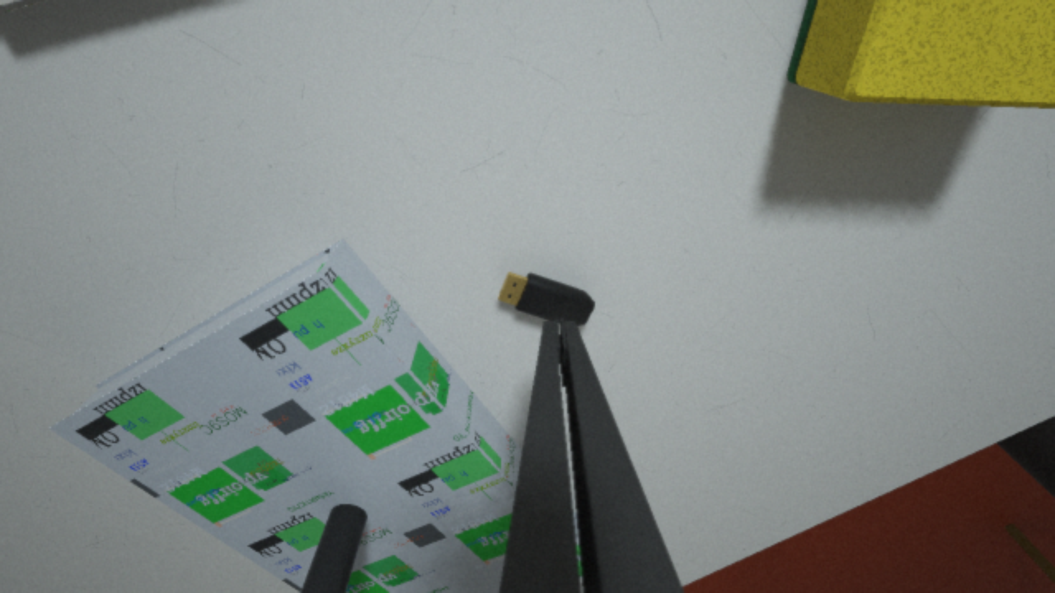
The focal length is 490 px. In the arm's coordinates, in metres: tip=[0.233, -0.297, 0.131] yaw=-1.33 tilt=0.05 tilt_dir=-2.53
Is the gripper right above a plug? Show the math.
Plug: at (546, 298)
Where the gripper would land: (550, 270)
Offset right in the picture ~ -0.002 m
Offset up in the picture ~ -0.009 m
Picture right, in the arm's axes = (cos(yaw), sin(yaw)) = (cos(-1.33), sin(-1.33)) = (0.238, -0.971)
Picture up, in the arm's axes = (-sin(yaw), cos(yaw)) = (0.971, 0.238)
Move = offset right * picture right + offset up * picture up = -0.002 * (0.238, -0.971) + (-0.009) * (0.971, 0.238) = (-0.009, 0.000) m
Target = tip + move = (0.233, -0.297) + (-0.009, 0.000) = (0.224, -0.297) m
Distance to move = sqrt((-0.009)**2 + 0.000**2) = 0.009 m
Lined up (within 0.02 m)? 0.009 < 0.02, so yes
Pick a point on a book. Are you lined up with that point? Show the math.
Book: at (315, 435)
Where the gripper would land: (550, 270)
Offset right in the picture ~ -0.111 m
Offset up in the picture ~ -0.071 m
Picture right, in the arm's axes = (cos(yaw), sin(yaw)) = (cos(-1.33), sin(-1.33)) = (0.238, -0.971)
Picture up, in the arm's axes = (-sin(yaw), cos(yaw)) = (0.971, 0.238)
Move = offset right * picture right + offset up * picture up = -0.111 * (0.238, -0.971) + (-0.071) * (0.971, 0.238) = (-0.095, 0.091) m
Target = tip + move = (0.233, -0.297) + (-0.095, 0.091) = (0.138, -0.206) m
Distance to move = sqrt((-0.095)**2 + 0.091**2) = 0.132 m
Lined up (within 0.02 m)? 0.132 >= 0.02, so no
